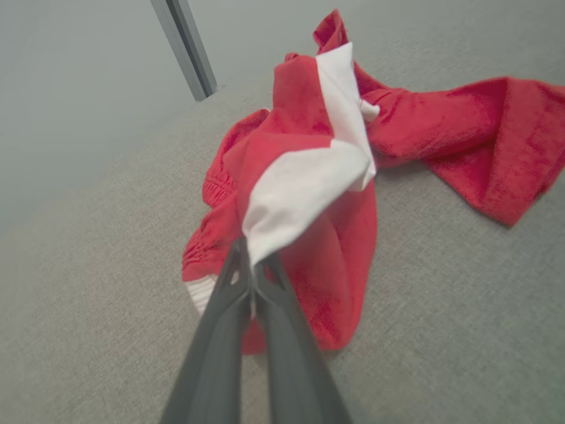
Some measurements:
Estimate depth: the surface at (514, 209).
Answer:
16.7 centimetres
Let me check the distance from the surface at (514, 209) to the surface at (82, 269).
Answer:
29.3 centimetres
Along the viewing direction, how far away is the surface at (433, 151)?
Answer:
18.8 centimetres
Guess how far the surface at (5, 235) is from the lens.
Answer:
28.0 centimetres
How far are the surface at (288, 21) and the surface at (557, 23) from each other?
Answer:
56.6 centimetres
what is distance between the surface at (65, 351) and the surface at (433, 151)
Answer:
26.6 centimetres
